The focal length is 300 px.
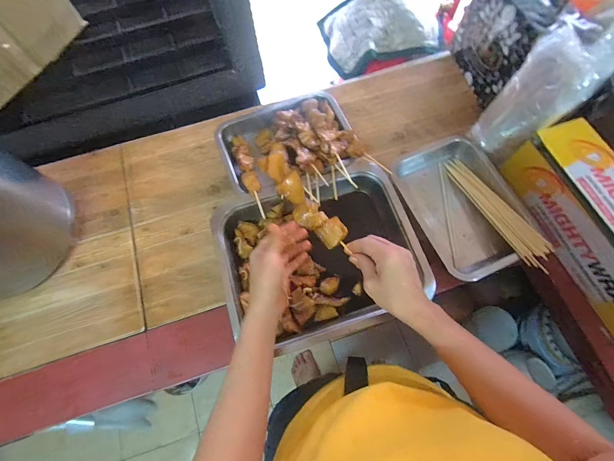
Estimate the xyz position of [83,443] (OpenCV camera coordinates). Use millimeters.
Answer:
(-835, 795, 1133)

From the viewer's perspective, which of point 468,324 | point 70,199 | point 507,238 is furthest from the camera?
point 468,324

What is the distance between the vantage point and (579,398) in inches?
33.74

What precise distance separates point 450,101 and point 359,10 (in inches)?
27.21

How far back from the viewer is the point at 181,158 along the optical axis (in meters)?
0.638

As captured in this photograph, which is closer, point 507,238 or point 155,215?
point 507,238

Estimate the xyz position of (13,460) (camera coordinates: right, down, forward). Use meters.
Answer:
(-1.085, 0.848, 1.123)

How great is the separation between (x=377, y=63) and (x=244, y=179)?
0.981 m

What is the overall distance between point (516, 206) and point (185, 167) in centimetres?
64.3

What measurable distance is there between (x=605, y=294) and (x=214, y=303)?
65.2 cm

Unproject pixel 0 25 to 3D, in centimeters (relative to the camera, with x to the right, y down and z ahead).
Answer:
(-68.4, -45.8, 67.9)

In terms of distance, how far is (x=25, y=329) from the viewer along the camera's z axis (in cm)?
53.4

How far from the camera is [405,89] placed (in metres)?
0.696

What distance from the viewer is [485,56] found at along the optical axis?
619mm

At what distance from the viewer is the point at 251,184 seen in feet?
1.839

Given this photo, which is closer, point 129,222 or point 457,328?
point 457,328

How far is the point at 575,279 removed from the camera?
0.538m

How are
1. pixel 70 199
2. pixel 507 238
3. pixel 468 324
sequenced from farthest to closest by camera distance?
pixel 468 324 > pixel 70 199 > pixel 507 238

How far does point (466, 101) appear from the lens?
26.58 inches

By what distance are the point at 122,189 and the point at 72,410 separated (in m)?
0.396

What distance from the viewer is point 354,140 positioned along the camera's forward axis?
0.583 metres

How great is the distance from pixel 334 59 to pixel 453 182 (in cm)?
85.7

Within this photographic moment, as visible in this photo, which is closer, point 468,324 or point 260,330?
point 260,330
